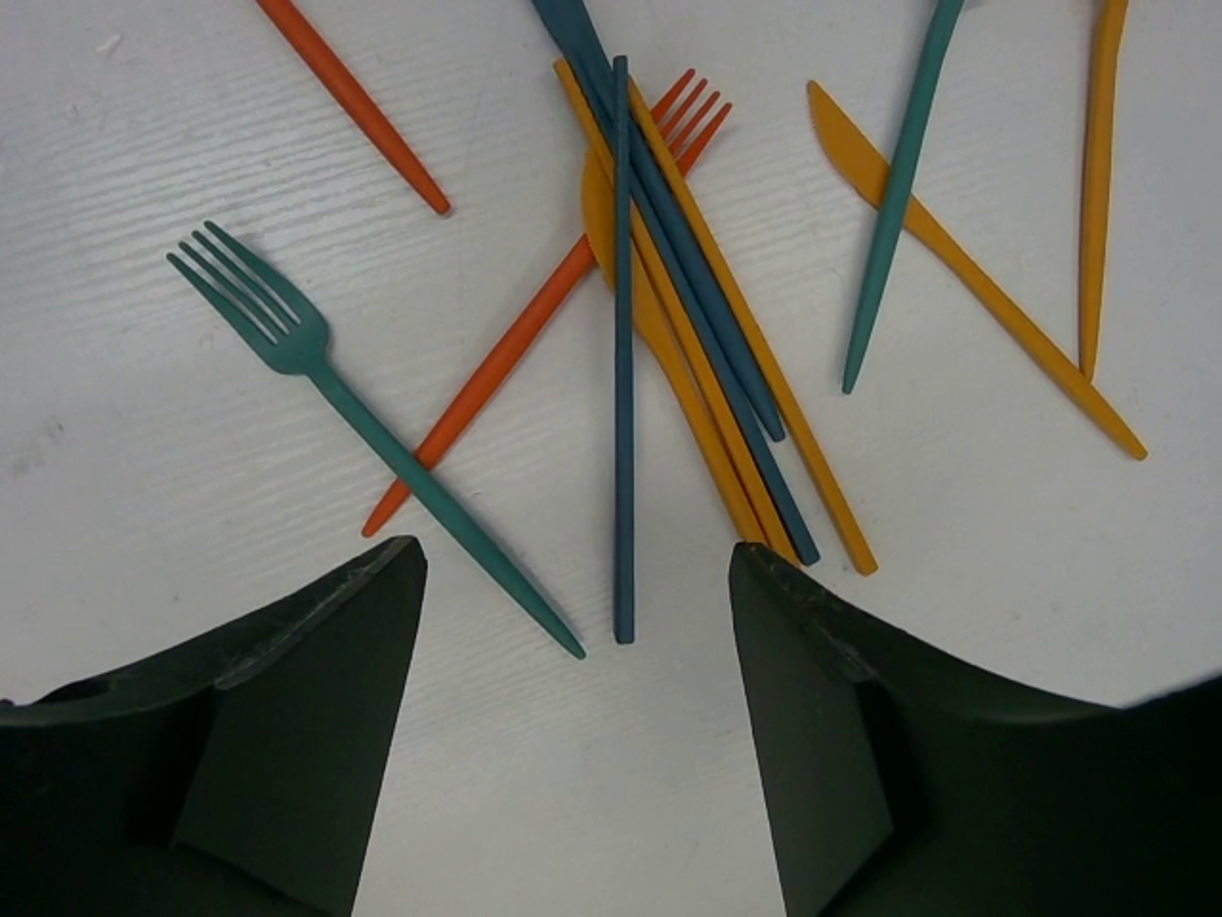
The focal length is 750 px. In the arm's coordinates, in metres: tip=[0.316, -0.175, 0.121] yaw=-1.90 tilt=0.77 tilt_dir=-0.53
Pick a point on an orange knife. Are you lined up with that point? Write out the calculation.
Orange knife: pixel (974, 268)
Spot straight below the gripper: (529, 478)
Error right in the image ≈ 0.155 m
Error up in the image ≈ 0.073 m
Image right, in the arm's axes = (cos(yaw), sin(yaw)) = (cos(-1.90), sin(-1.90)) = (-0.323, -0.946)
Image up, in the arm's axes = (-sin(yaw), cos(yaw)) = (0.946, -0.323)
Move = error right · image right + error up · image up = 0.155 · (-0.323, -0.946) + 0.073 · (0.946, -0.323) = (0.019, -0.170) m
New position = tip + move = (0.316, -0.175) + (0.019, -0.170) = (0.335, -0.345) m
Distance to move = √(0.019² + (-0.170)²) = 0.171 m
Lined up (within 0.02 m)? 0.171 ≥ 0.02, so no
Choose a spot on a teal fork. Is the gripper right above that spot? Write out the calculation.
Teal fork: pixel (394, 459)
Spot straight below the gripper: (529, 478)
Error right in the image ≈ -0.044 m
Error up in the image ≈ 0.008 m
Image right, in the arm's axes = (cos(yaw), sin(yaw)) = (cos(-1.90), sin(-1.90)) = (-0.323, -0.946)
Image up, in the arm's axes = (-sin(yaw), cos(yaw)) = (0.946, -0.323)
Move = error right · image right + error up · image up = -0.044 · (-0.323, -0.946) + 0.008 · (0.946, -0.323) = (0.022, 0.039) m
New position = tip + move = (0.316, -0.175) + (0.022, 0.039) = (0.338, -0.136) m
Distance to move = √(0.022² + 0.039²) = 0.045 m
Lined up (within 0.02 m)? 0.045 ≥ 0.02, so no
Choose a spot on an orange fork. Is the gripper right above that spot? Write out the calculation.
Orange fork: pixel (545, 314)
Spot straight below the gripper: (529, 478)
Error right in the image ≈ 0.005 m
Error up in the image ≈ 0.053 m
Image right, in the arm's axes = (cos(yaw), sin(yaw)) = (cos(-1.90), sin(-1.90)) = (-0.323, -0.946)
Image up, in the arm's axes = (-sin(yaw), cos(yaw)) = (0.946, -0.323)
Move = error right · image right + error up · image up = 0.005 · (-0.323, -0.946) + 0.053 · (0.946, -0.323) = (0.049, -0.022) m
New position = tip + move = (0.316, -0.175) + (0.049, -0.022) = (0.365, -0.197) m
Distance to move = √(0.049² + (-0.022)²) = 0.054 m
Lined up (within 0.02 m)? 0.054 ≥ 0.02, so no
